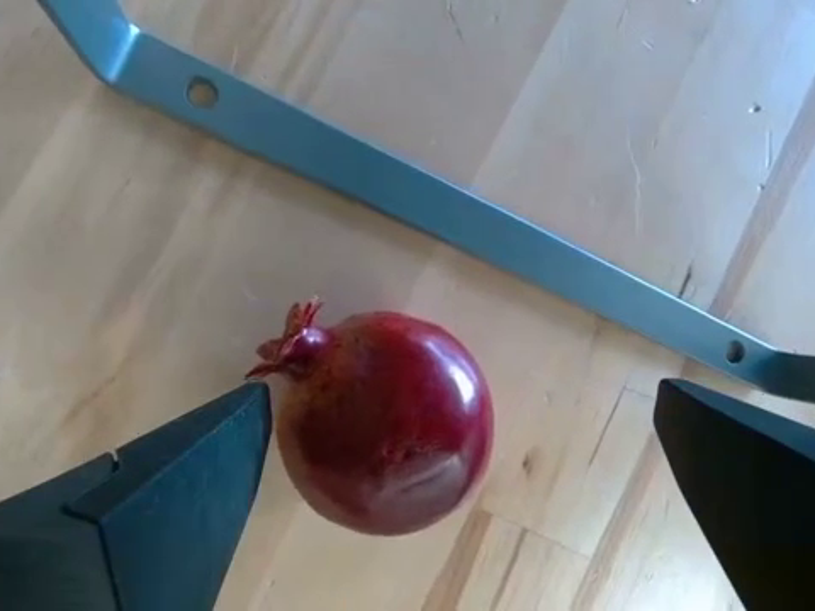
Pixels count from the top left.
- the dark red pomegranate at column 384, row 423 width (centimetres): 4.4
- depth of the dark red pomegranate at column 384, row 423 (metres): 0.103
